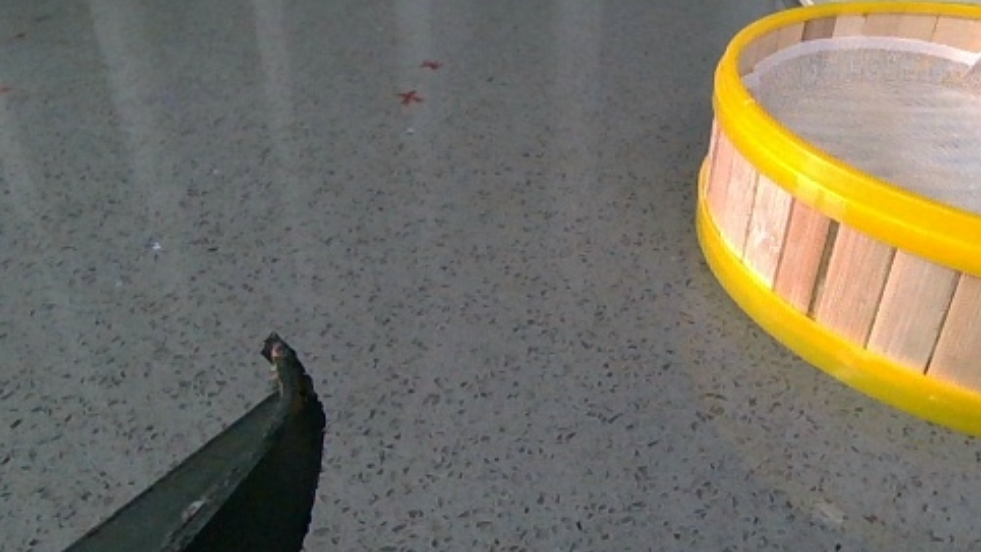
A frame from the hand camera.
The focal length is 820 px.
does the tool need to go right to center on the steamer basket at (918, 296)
Yes.
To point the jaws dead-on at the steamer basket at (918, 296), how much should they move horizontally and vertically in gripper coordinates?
Right: 8.5 centimetres, down: 5.7 centimetres.
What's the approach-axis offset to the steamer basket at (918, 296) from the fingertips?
10.8 centimetres.
